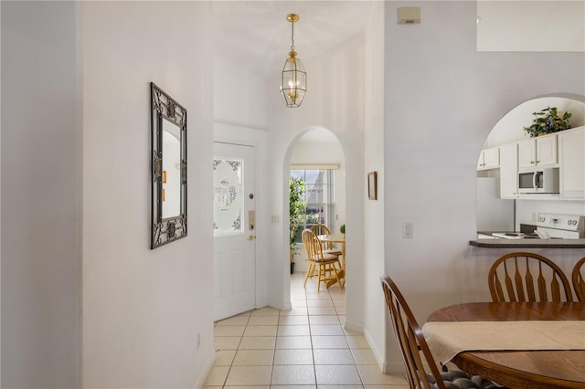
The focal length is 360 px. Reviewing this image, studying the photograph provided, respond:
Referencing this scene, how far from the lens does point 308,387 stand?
252cm

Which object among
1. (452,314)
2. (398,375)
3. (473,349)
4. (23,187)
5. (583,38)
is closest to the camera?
(23,187)

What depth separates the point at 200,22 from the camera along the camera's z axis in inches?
98.0

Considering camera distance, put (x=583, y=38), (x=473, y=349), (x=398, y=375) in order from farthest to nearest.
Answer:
(x=583, y=38) > (x=398, y=375) > (x=473, y=349)

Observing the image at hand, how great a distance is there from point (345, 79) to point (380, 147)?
1.26 metres

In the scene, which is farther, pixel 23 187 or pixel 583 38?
pixel 583 38

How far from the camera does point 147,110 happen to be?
1606 millimetres

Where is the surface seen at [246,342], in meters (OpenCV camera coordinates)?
(-0.43, 1.39, 3.33)

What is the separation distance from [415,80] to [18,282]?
267 cm

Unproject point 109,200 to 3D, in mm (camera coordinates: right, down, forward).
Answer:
(-647, 21, 1260)

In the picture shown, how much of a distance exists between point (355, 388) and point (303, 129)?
2.70 meters

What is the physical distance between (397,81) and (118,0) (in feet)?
6.67

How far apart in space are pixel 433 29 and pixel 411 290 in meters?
1.99

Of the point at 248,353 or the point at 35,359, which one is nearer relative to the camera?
the point at 35,359

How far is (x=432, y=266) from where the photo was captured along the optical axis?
107 inches

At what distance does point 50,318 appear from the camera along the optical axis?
1.07m

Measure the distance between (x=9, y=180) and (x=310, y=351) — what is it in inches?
106

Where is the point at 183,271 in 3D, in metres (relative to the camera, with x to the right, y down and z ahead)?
(-0.66, 0.47, 2.15)

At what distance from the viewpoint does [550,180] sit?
3730 millimetres

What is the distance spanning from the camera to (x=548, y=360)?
4.54ft

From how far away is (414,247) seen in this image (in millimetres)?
2721

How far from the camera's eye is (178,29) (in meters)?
2.06

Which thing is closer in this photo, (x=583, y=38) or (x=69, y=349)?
(x=69, y=349)
